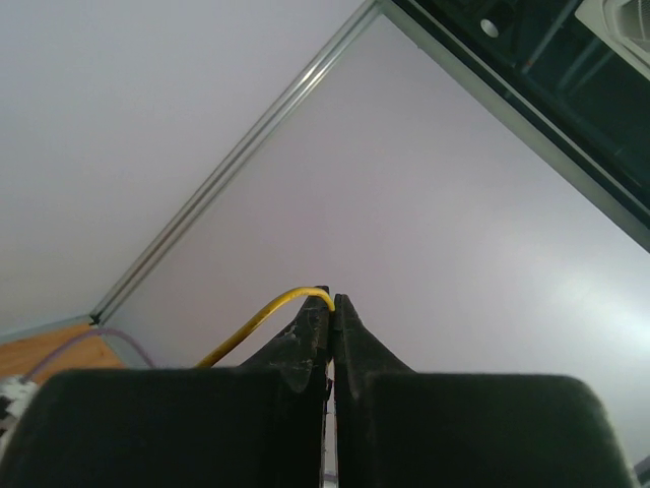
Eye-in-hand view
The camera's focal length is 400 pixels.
What's the spatial distance between the surface at (583,429) and the surface at (196,254)?
Answer: 0.947m
How distant is the surface at (538,232) from the surface at (568,28)?
Answer: 2.070m
So how far away from us is the surface at (570,117) in this picture?
Answer: 2.858m
Depth-wise, which is further back, the surface at (538,232) or the surface at (583,429)?
Answer: the surface at (538,232)
